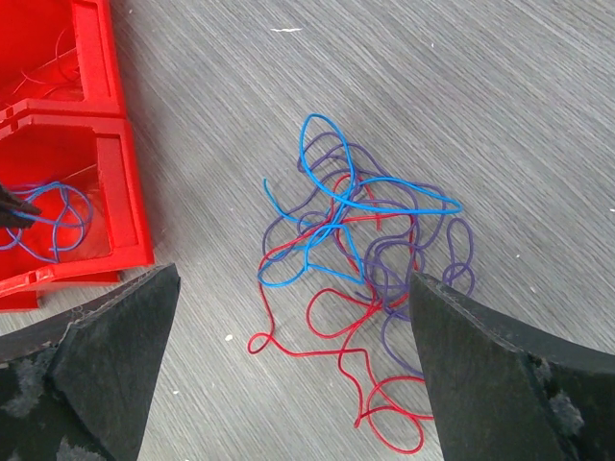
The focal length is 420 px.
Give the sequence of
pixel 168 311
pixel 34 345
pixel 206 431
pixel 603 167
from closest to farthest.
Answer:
pixel 34 345 < pixel 168 311 < pixel 603 167 < pixel 206 431

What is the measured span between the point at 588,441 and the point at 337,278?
0.229 meters

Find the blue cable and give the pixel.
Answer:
(48,219)

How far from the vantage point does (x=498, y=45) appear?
27.6 cm

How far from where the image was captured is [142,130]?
35.5 centimetres

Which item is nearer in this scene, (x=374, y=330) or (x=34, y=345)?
(x=34, y=345)

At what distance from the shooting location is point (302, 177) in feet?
1.004

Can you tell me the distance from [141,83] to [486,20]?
279 mm

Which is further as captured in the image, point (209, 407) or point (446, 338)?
point (209, 407)

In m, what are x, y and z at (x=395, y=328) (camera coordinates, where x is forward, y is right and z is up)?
(0.273, 0.058, -0.065)

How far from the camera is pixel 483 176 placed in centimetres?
26.9

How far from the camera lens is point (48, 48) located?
37.7 cm

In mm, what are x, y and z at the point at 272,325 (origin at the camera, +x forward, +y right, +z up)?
(297, -25, -68)

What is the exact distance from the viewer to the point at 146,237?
0.308 m

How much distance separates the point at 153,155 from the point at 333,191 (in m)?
0.162

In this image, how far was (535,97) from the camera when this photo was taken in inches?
10.45

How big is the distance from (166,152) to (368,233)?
0.600ft

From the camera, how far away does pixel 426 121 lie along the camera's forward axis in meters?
0.284
